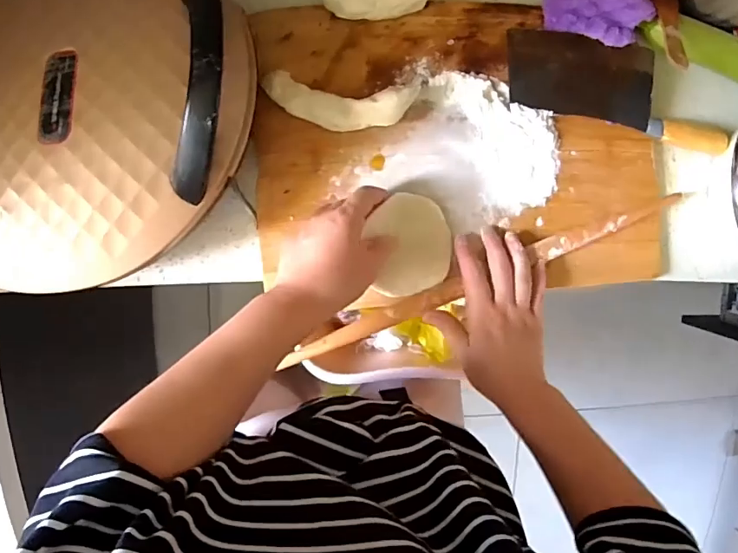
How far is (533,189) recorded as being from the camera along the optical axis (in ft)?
1.63

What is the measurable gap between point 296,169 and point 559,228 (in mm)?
261

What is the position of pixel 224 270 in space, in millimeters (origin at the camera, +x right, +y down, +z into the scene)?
(-141, -7, 508)

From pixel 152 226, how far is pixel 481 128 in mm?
307

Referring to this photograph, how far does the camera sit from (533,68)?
18.61 inches

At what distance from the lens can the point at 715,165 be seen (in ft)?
1.68

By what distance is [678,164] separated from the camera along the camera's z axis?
519 millimetres

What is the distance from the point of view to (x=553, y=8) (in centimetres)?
46.6

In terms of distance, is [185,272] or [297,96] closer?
[297,96]

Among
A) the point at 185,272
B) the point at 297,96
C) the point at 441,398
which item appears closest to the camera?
the point at 297,96

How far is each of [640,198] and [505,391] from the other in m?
0.26

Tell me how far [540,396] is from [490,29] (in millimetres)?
353

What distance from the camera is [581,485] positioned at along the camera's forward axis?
0.37m

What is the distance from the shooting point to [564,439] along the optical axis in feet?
1.30

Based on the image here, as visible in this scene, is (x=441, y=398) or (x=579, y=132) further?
(x=441, y=398)

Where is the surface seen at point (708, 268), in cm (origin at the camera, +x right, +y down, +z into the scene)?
(40.2, -1.8, 54.0)

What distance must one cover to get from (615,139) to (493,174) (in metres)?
0.14

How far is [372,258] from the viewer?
1.470 feet

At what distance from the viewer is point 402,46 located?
47.6cm

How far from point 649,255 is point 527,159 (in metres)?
0.17

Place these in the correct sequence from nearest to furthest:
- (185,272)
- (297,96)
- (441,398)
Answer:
(297,96) < (185,272) < (441,398)

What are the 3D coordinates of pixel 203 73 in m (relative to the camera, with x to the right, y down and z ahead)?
(-0.119, -0.148, 0.351)
